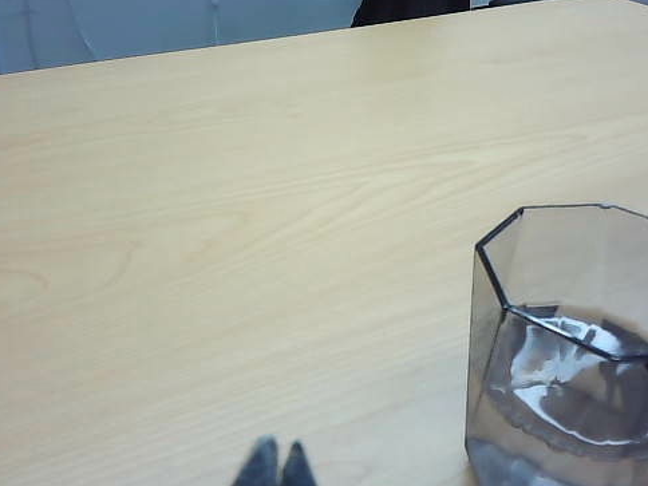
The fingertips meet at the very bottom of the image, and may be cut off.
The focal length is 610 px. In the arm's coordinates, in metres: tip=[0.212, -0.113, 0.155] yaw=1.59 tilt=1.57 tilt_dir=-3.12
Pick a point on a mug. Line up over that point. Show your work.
Mug: pixel (597, 394)
Spot straight below the gripper: below the picture
Offset right in the picture ~ 0.079 m
Offset up in the picture ~ 0.062 m
Picture right, in the arm's axes = (cos(yaw), sin(yaw)) = (cos(1.59), sin(1.59)) = (-0.019, 1.000)
Picture up, in the arm's axes = (-sin(yaw), cos(yaw)) = (-1.000, -0.019)
Move = offset right * picture right + offset up * picture up = 0.079 * (-0.019, 1.000) + 0.062 * (-1.000, -0.019) = (-0.064, 0.078) m
New position = tip + move = (0.212, -0.113) + (-0.064, 0.078) = (0.148, -0.035) m
Length of the move = sqrt((-0.064)**2 + 0.078**2) = 0.101 m
Lined up before the move (within 0.02 m)? 0.101 >= 0.02, so no
